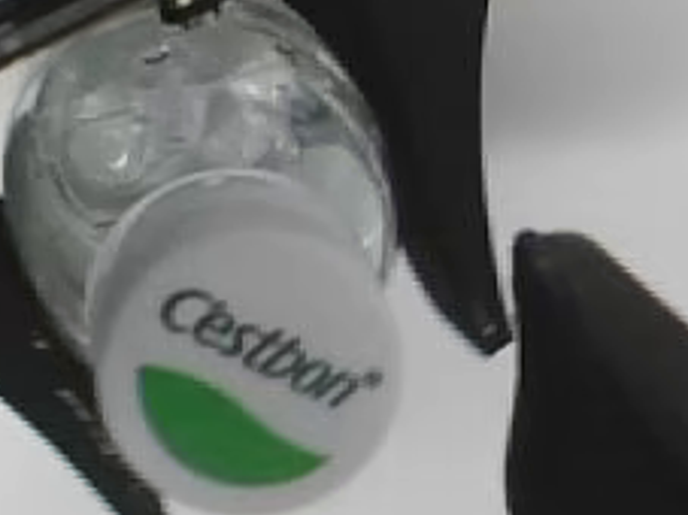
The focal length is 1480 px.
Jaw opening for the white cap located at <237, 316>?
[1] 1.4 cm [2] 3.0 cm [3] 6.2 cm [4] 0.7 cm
2
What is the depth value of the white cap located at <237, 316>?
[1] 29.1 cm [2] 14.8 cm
2
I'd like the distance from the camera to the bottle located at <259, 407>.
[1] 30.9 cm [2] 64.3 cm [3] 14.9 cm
3
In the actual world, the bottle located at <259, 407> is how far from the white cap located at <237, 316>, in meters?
0.010 m
